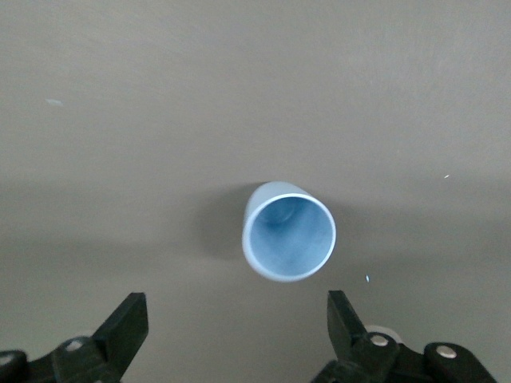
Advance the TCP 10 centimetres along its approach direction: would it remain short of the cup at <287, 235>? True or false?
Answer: true
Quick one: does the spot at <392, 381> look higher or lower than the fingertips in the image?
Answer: lower
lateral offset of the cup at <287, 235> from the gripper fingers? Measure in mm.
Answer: right 42 millimetres
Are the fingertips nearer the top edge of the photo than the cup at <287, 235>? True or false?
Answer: false
